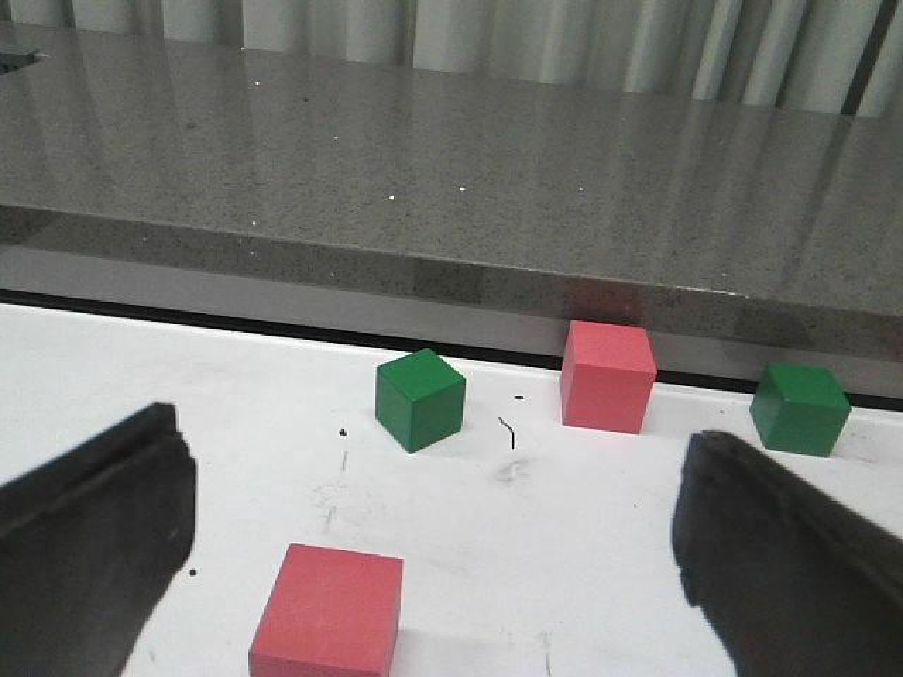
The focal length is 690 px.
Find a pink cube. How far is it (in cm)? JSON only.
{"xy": [610, 370], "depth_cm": 50.8}
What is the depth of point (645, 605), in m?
0.409
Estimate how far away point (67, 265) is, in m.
0.608
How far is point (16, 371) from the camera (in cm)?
54.7
